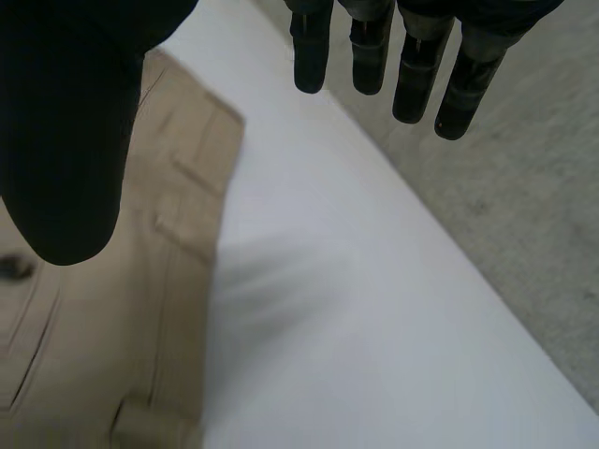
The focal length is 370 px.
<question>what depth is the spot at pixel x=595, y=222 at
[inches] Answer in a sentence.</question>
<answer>The distance between the lens and the spot at pixel x=595, y=222 is 20.8 inches.</answer>
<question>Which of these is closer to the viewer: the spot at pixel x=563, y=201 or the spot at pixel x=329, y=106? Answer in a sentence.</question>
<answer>Of the two, the spot at pixel x=563, y=201 and the spot at pixel x=329, y=106, the one nearest the camera is the spot at pixel x=563, y=201.</answer>
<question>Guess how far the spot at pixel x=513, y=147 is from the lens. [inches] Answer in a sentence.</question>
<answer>From the viewpoint of this photo, the spot at pixel x=513, y=147 is 22.9 inches away.</answer>
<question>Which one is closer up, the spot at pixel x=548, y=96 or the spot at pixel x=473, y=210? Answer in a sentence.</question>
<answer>The nearer to the camera, of the spot at pixel x=548, y=96 and the spot at pixel x=473, y=210, is the spot at pixel x=548, y=96.</answer>
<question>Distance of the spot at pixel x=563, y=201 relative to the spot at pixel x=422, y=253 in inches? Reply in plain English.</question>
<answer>Straight-line distance, the spot at pixel x=422, y=253 to the spot at pixel x=563, y=201: 8.8 inches.</answer>
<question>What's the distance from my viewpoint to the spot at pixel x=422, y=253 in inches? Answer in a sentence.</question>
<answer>The camera depth at the spot at pixel x=422, y=253 is 22.3 inches.</answer>
